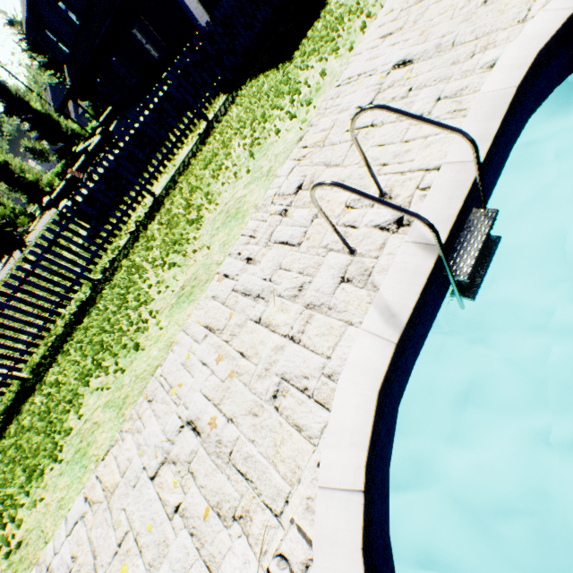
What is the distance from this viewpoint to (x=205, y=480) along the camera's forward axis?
2.51m

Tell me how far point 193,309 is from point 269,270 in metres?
1.38

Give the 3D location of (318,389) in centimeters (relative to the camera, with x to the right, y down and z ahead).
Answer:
(25, 83, 229)

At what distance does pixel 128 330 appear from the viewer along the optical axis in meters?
4.77

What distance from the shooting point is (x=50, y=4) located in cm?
1664

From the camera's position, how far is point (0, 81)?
80.9ft

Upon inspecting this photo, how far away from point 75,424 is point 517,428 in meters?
6.06

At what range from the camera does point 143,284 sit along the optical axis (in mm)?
5406

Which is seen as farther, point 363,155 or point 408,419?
point 408,419

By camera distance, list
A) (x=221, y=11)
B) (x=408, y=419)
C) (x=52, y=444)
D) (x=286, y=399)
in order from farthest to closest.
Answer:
(x=221, y=11), (x=52, y=444), (x=408, y=419), (x=286, y=399)

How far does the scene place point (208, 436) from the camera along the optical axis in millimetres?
2721

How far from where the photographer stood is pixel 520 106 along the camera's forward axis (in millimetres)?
2828

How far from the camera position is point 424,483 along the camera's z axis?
3090 mm

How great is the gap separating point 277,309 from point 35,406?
227 inches

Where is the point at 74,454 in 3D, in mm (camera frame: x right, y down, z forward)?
(-2982, 2364, 4035)

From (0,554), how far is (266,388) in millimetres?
4853

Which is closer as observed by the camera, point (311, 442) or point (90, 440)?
point (311, 442)

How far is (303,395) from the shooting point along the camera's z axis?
7.69 feet

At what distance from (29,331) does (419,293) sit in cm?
816

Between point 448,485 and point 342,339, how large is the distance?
271 centimetres

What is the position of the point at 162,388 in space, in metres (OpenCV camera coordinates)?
(-1.51, 1.23, 3.48)

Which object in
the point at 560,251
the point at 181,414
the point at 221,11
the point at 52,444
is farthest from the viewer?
the point at 221,11

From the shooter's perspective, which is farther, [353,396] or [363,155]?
[363,155]
